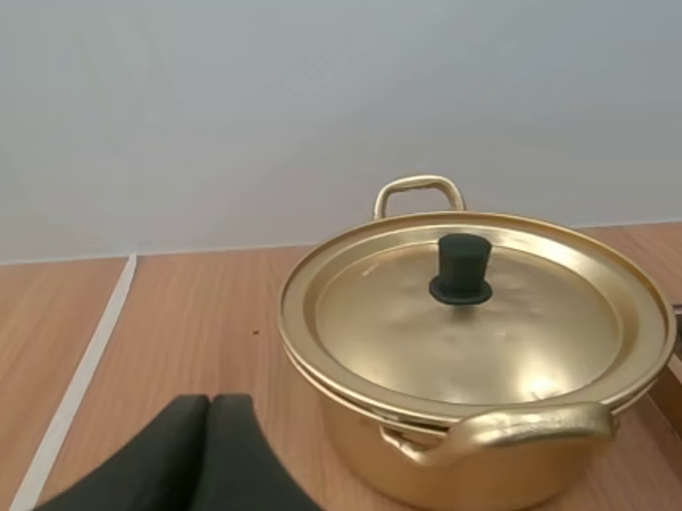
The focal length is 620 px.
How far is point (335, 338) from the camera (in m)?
0.261
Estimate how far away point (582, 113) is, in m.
0.437
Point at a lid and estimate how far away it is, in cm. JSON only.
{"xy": [436, 316], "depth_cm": 26.3}
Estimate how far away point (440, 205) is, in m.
0.477
